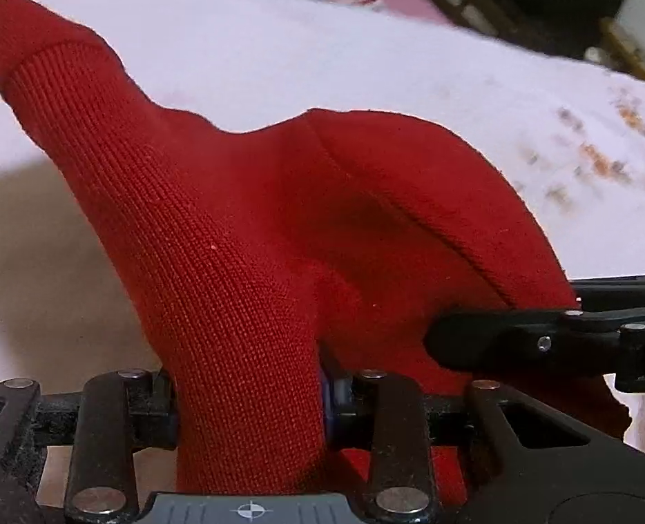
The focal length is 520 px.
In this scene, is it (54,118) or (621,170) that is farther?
(621,170)

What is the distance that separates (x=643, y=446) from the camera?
306 mm

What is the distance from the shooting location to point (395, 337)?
174mm

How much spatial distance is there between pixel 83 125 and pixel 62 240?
0.400ft

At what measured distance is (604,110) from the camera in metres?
0.653

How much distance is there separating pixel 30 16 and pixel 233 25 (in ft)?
0.927

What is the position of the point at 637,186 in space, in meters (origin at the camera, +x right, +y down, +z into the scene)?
(0.393, -0.085, 0.553)

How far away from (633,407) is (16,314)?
1.295 ft

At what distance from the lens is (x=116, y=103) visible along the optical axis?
0.396 ft

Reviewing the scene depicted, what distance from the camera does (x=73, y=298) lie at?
20.6cm

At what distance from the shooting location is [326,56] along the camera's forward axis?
1.328 feet

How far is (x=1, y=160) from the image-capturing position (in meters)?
0.226

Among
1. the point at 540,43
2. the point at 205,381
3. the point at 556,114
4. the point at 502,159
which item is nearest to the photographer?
the point at 205,381

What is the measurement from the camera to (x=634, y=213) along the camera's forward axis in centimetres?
50.8

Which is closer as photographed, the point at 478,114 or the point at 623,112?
the point at 478,114

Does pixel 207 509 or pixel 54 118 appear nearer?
pixel 207 509

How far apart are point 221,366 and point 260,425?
0.016 m

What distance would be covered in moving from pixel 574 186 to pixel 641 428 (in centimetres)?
24.5

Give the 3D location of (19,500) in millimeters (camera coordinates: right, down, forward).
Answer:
(-40, 34, 57)

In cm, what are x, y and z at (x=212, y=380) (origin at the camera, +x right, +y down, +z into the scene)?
(-2.4, 2.7, 11.2)

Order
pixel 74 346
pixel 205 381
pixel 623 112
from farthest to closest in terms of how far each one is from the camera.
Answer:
pixel 623 112 > pixel 74 346 > pixel 205 381

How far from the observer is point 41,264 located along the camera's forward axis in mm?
207

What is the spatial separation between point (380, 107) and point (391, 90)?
3.5 centimetres
